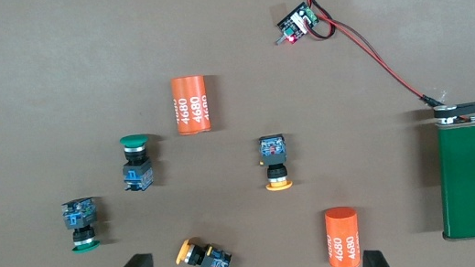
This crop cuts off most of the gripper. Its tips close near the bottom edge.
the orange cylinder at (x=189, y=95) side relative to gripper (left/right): Left
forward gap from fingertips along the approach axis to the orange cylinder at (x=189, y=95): 33.0 cm
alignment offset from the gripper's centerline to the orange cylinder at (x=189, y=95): Left: 11.8 cm; up: 7.6 cm
